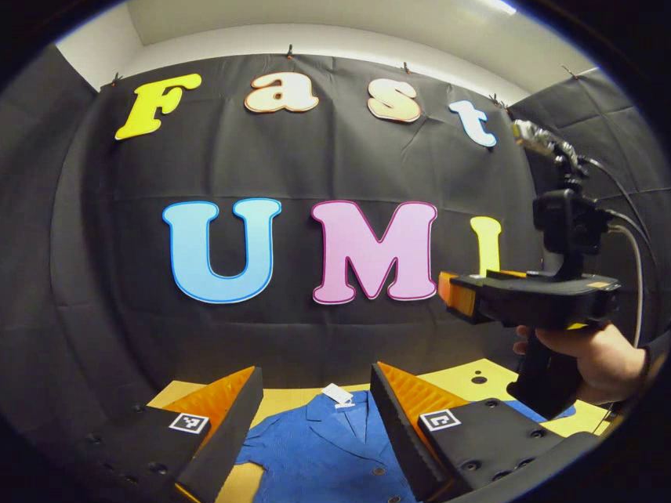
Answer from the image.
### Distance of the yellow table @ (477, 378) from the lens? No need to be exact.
24 inches.

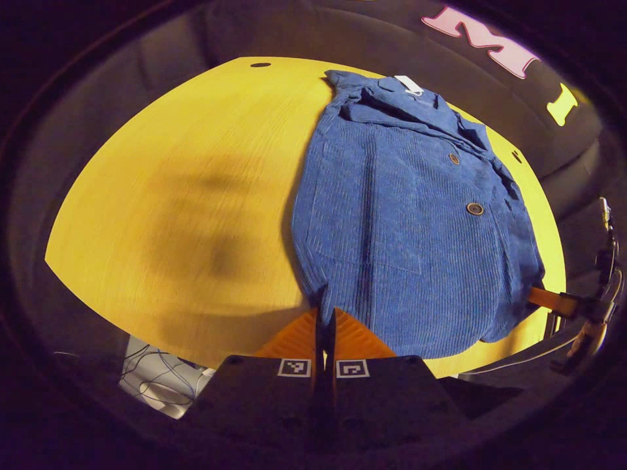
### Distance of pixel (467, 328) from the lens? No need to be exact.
5 inches.

